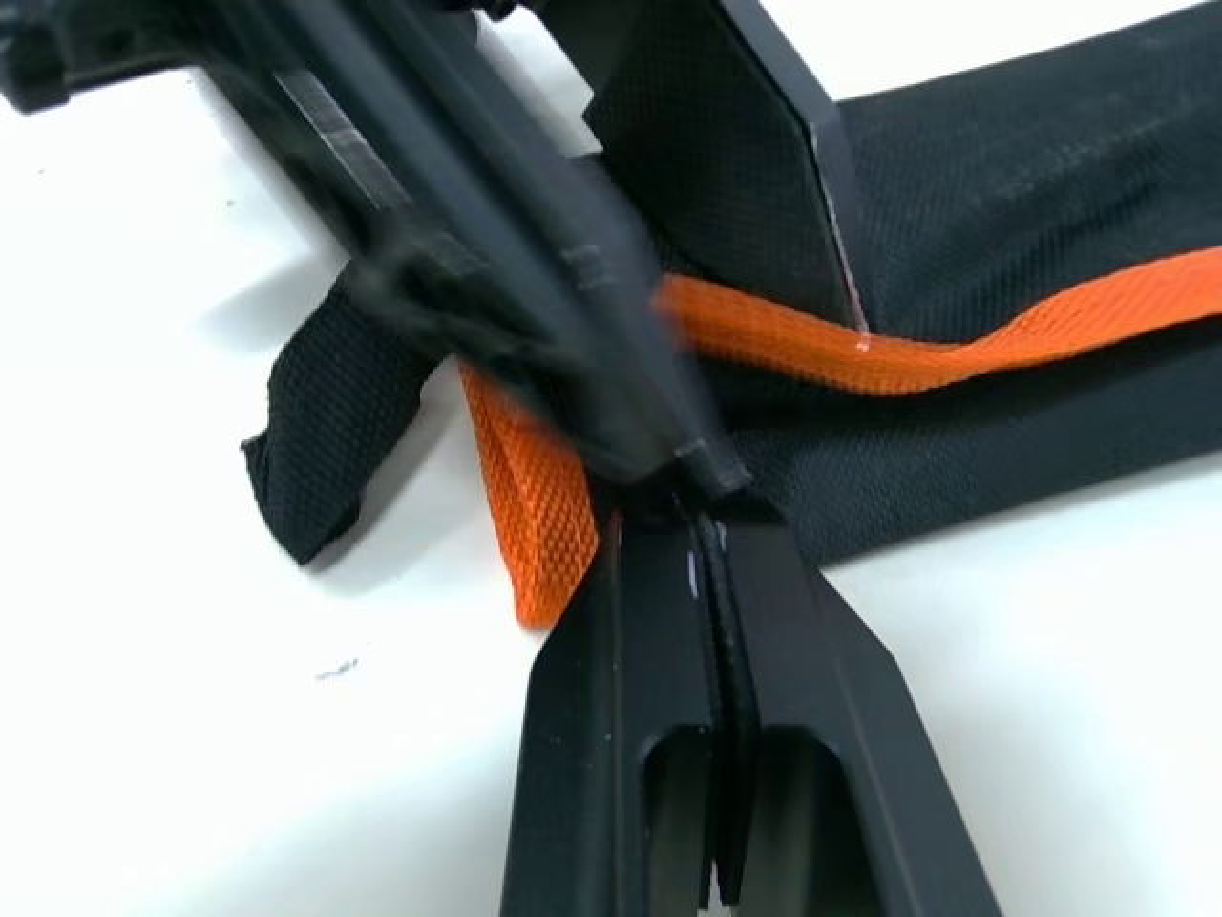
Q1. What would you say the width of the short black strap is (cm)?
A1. 1.8cm

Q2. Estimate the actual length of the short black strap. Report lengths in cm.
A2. 3.1cm

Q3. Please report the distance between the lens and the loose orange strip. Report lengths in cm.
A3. 10.0cm

